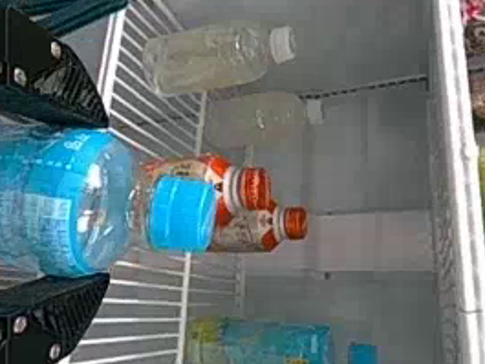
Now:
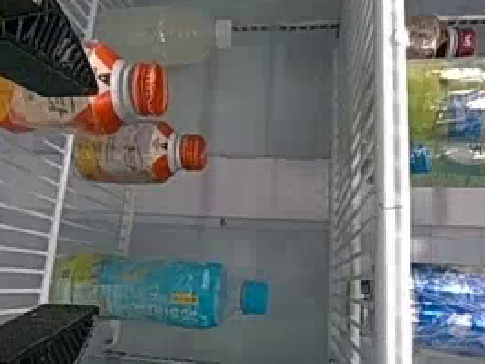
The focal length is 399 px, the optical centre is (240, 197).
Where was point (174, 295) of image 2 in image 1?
[287, 359]
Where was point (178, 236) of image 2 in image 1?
[288, 291]
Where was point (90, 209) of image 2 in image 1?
[210, 273]
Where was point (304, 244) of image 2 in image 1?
[412, 296]
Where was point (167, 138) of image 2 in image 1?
[271, 213]
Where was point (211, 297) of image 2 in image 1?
[320, 360]
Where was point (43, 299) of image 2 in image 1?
[179, 358]
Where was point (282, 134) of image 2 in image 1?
[380, 188]
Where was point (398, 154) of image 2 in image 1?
[475, 262]
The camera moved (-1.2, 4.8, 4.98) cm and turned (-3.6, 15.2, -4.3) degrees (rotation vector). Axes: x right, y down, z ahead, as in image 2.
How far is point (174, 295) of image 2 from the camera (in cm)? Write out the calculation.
Same point in image 1: (287, 359)
Lens distortion: small
With the camera's turn undone = (287, 359) rotated by (3.6, -15.2, 4.3) degrees = (169, 331)
Parallax in y = 331 - 295 = 36 px
Pixels from centre = 331 - 197 = 134 px
Depth = (focal length * move down - pixels from centre * move ahead) / parallax = (399 * 4.8 - 134 * 4.98) / 36 = (1915.2 - 667.32) / 36 = 1247.88 / 36 = 34.7 cm
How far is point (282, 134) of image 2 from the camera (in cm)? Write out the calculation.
Same point in image 1: (380, 188)
Lens distortion: small
With the camera's turn undone = (380, 188) rotated by (3.6, -15.2, 4.3) degrees = (270, 170)
Parallax in y = 170 - 134 = 36 px
Pixels from centre = 170 - 197 = -27 px
Depth = (focal length * move down - pixels from centre * move ahead) / parallax = (399 * 4.8 - (-27) * 4.98) / 36 = (1915.2 - (-134.46)) / 36 = 2049.66 / 36 = 56.9 cm
